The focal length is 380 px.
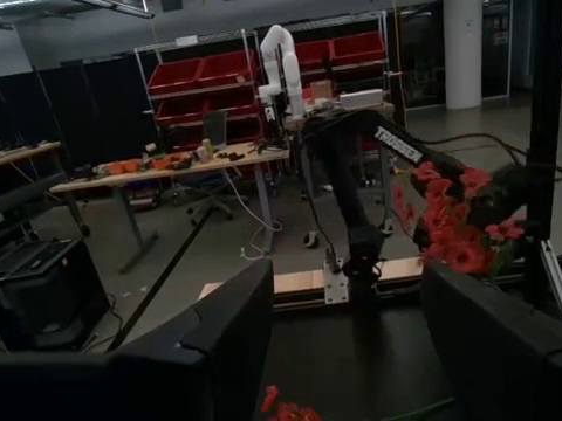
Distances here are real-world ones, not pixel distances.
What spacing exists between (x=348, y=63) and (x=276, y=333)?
4.37 m

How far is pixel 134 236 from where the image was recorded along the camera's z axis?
3607 millimetres

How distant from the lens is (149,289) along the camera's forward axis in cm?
291.6

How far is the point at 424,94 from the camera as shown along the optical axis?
5788mm

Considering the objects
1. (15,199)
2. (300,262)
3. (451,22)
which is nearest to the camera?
(300,262)

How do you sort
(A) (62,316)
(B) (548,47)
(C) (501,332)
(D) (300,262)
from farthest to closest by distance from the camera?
(D) (300,262) → (A) (62,316) → (B) (548,47) → (C) (501,332)

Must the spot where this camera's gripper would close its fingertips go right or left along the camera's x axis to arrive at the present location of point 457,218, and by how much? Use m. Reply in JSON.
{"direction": "right", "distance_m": 0.270}

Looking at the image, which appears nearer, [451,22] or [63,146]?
[63,146]

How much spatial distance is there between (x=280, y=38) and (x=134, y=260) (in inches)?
88.36

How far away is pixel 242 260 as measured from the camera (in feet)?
10.12

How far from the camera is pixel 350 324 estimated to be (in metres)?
0.77

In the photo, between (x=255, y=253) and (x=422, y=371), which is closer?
(x=422, y=371)

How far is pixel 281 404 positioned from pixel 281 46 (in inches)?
97.71

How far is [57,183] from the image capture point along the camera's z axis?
356.1 cm

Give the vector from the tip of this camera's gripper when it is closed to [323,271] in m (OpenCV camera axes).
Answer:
(0.088, 0.135, 0.843)

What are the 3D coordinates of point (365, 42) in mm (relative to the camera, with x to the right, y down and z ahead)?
(1056, -2084, 4625)

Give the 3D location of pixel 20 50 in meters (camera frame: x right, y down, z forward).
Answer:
(-3.048, -1.879, 4.751)

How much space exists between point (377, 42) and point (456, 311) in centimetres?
515.3

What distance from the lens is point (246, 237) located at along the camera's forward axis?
11.423 feet

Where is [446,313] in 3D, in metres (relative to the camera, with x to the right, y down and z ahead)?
(0.039, 0.025, 0.086)

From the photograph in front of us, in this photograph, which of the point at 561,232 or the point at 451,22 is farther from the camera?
the point at 451,22

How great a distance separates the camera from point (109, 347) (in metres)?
2.33

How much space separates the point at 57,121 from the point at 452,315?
4.53 metres

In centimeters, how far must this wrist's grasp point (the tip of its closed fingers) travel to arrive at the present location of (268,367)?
65.9

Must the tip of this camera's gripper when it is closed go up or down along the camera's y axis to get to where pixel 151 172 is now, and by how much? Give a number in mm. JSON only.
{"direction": "up", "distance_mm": 318}

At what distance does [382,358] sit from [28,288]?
7.512ft

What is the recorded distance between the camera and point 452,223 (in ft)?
1.98
